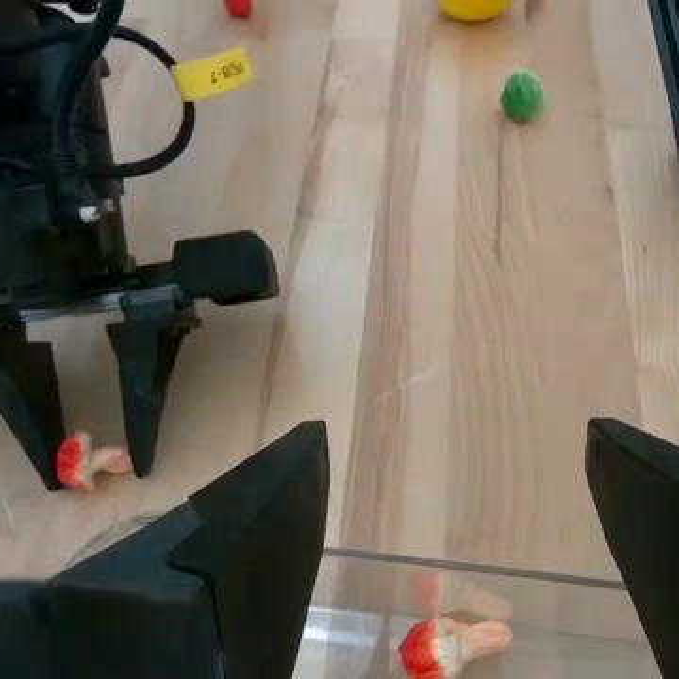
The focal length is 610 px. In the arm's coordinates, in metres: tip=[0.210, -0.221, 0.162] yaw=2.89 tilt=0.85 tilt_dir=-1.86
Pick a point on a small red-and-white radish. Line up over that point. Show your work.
Small red-and-white radish: at (78, 459)
Where the gripper would land: (407, 586)
Error right in the picture ≈ -0.149 m
Error up in the picture ≈ 0.052 m
Picture right, in the arm's axes = (cos(yaw), sin(yaw)) = (cos(2.89), sin(2.89)) = (-0.969, 0.249)
Picture up, in the arm's axes = (-sin(yaw), cos(yaw)) = (-0.249, -0.969)
Move = error right · picture right + error up · picture up = -0.149 · (-0.969, 0.249) + 0.052 · (-0.249, -0.969) = (0.131, -0.087) m
New position = tip + move = (0.210, -0.221) + (0.131, -0.087) = (0.341, -0.308) m
Length of the move = √(0.131² + (-0.087)²) = 0.157 m
Lined up to begin with (within 0.02 m)? 0.157 ≥ 0.02, so no
